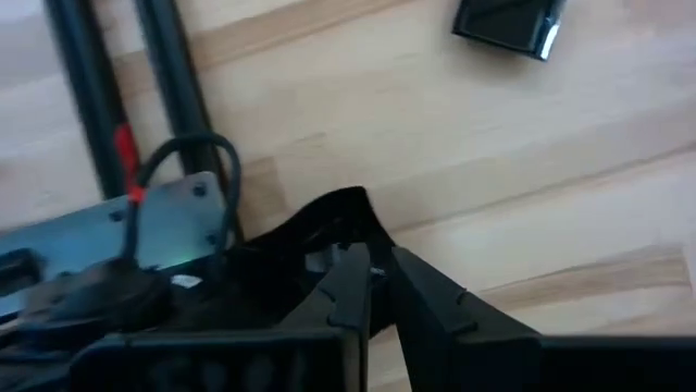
Input: Tell me the distance between the camera and the point at (438,90). Roughly is fine.
Output: approximately 9 in
Input: Need depth of the point at (620,80) from the camera. Roughly is fine.
Output: approximately 9 in
Input: which is nearer, the point at (251,234) or the point at (223,317)
Output: the point at (223,317)
Input: The point at (620,80) and the point at (153,207): distance? Roughly is fine.
Output: approximately 12 in
Input: Where along the depth axis is the point at (153,207), counting from the camera? Roughly is fine.
Output: approximately 8 in
Input: Report the depth value at the point at (393,46). Roughly is fine.
Output: approximately 9 in
Input: Estimate the camera's range to the point at (44,122). Roughly is fine.
Output: approximately 9 in
